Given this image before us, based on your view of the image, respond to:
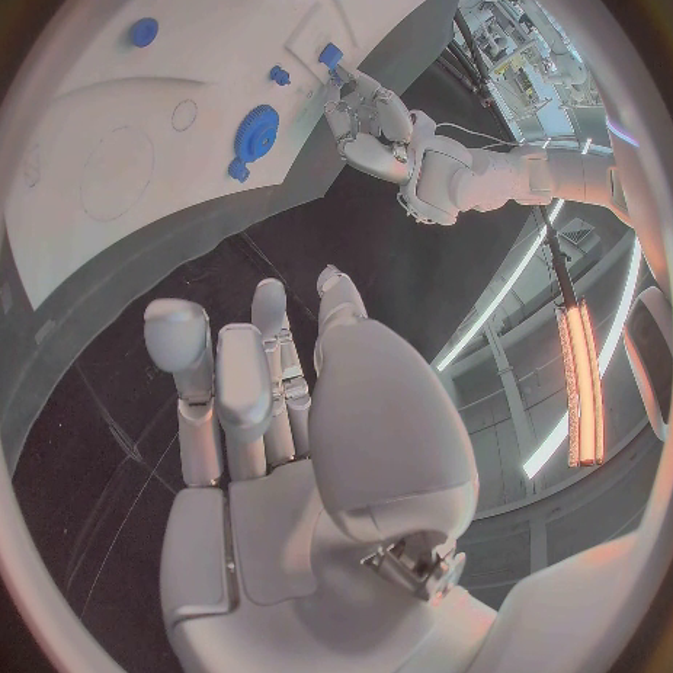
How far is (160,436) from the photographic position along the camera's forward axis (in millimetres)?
457

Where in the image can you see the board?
(163, 154)

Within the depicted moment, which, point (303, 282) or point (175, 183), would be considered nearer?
point (175, 183)

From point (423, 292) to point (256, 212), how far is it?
831 millimetres

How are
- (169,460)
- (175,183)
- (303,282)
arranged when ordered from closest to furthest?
1. (175,183)
2. (169,460)
3. (303,282)

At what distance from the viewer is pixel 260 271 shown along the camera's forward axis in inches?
35.49

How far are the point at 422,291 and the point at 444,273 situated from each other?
131 millimetres

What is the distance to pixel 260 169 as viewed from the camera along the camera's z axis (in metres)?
0.25

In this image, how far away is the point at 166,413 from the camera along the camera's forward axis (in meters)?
0.50

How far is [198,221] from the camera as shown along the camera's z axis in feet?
0.69

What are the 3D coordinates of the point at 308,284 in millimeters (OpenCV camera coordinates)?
(-136, -207, 954)

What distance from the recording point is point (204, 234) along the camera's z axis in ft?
0.79

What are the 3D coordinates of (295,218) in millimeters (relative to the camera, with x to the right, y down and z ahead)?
(-179, -421, 806)

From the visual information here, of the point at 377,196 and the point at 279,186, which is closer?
the point at 279,186

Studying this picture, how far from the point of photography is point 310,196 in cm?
57.8

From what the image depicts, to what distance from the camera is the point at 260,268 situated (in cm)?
90.0

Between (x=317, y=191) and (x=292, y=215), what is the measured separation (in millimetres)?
249

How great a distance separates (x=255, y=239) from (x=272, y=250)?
102 millimetres
